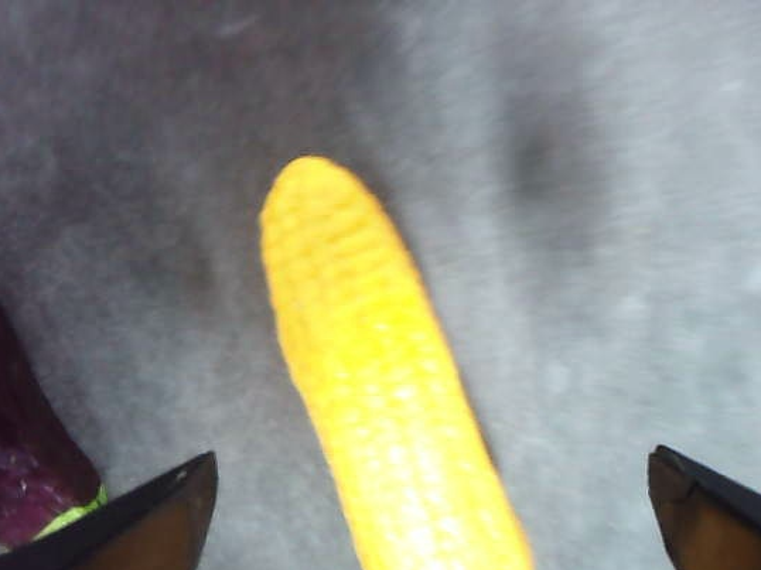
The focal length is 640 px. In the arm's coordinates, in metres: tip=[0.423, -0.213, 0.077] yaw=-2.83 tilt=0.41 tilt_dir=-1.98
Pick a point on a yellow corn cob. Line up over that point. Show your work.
Yellow corn cob: at (442, 545)
Going straight down, the gripper lands at: (408, 447)
Offset right in the picture ≈ 0.008 m
Offset up in the picture ≈ -0.025 m
Picture right, in the arm's axes = (cos(yaw), sin(yaw)) = (cos(-2.83), sin(-2.83)) = (-0.952, -0.307)
Picture up, in the arm's axes = (-sin(yaw), cos(yaw)) = (0.307, -0.952)
Move = offset right × picture right + offset up × picture up = 0.008 × (-0.952, -0.307) + (-0.025) × (0.307, -0.952) = (-0.015, 0.021) m
New position = tip + move = (0.423, -0.213) + (-0.015, 0.021) = (0.408, -0.192) m
Length of the move = √((-0.015)² + 0.021²) = 0.026 m
Lined up before moving (within 0.02 m)? 0.026 ≥ 0.02, so no
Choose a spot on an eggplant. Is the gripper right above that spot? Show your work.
Eggplant: at (36, 481)
Going straight down, the gripper lands at: (408, 447)
Offset right in the picture ≈ -0.082 m
Offset up in the picture ≈ -0.005 m
Picture right, in the arm's axes = (cos(yaw), sin(yaw)) = (cos(-2.83), sin(-2.83)) = (-0.952, -0.307)
Picture up, in the arm's axes = (-sin(yaw), cos(yaw)) = (0.307, -0.952)
Move = offset right × picture right + offset up × picture up = -0.082 × (-0.952, -0.307) + (-0.005) × (0.307, -0.952) = (0.077, 0.030) m
New position = tip + move = (0.423, -0.213) + (0.077, 0.030) = (0.500, -0.183) m
Length of the move = √(0.077² + 0.030²) = 0.083 m
Lined up (within 0.02 m)? 0.083 ≥ 0.02, so no
